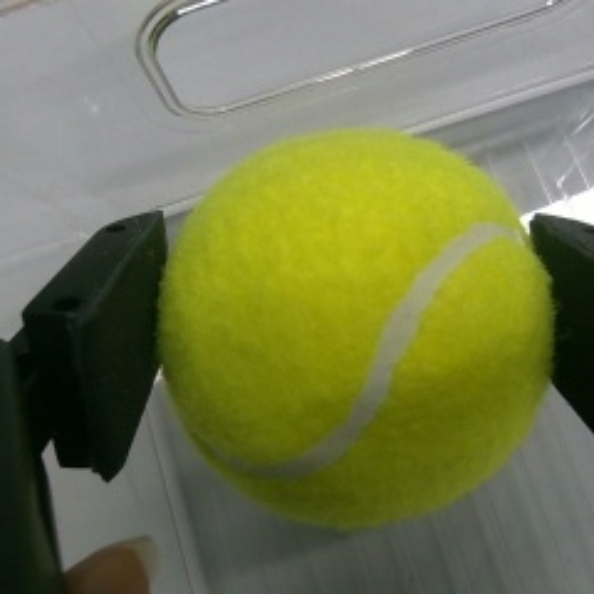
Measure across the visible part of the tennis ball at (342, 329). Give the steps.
Actual size ≈ 6.6 cm
Edge pixels: (159, 329), (550, 329)
Size in pixels = 550 − 159 = 391 px
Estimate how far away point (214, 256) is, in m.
0.087
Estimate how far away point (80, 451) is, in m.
0.080
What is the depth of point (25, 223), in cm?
14.7
